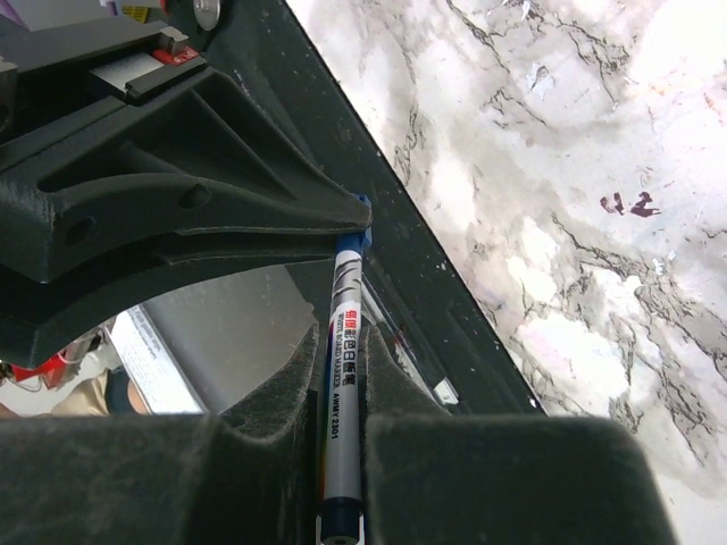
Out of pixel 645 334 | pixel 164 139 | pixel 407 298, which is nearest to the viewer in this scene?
pixel 164 139

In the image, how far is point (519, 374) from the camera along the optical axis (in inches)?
9.46

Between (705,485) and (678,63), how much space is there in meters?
0.177

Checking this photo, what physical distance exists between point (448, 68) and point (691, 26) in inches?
3.77

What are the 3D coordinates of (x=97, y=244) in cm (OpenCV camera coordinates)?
(-6.1, -0.7, 10.0)

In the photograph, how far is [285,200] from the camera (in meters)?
0.153

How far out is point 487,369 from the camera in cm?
25.1

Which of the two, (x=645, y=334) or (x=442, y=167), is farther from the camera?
(x=442, y=167)

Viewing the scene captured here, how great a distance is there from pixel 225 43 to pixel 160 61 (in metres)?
0.198

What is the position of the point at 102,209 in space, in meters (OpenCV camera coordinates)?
(-0.056, -0.014, 0.094)

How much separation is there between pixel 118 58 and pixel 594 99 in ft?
0.563

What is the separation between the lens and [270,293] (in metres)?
0.360

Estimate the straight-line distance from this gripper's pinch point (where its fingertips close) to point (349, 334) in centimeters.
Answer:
1.4

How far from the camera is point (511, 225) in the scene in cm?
21.6

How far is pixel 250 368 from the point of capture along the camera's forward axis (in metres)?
0.418

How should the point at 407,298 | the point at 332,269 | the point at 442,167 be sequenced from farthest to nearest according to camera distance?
the point at 332,269, the point at 407,298, the point at 442,167

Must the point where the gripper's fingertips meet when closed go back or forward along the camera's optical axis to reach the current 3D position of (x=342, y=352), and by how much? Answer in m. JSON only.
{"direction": "back", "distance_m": 0.023}

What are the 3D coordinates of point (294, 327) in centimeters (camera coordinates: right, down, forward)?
(-5.7, 4.1, 35.3)

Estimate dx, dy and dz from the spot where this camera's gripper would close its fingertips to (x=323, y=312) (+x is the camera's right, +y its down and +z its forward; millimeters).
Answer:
(-26, 7, 175)

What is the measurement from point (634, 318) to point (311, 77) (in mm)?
219

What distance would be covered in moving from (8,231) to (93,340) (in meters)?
0.772

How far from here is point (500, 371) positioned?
24.7 cm

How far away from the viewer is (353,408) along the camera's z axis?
10.7 centimetres

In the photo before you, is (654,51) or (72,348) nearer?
(654,51)

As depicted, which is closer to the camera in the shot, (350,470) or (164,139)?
(350,470)

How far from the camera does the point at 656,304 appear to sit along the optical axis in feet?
0.610

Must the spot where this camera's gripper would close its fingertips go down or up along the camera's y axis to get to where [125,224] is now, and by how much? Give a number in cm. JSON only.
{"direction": "up", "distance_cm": 3.2}
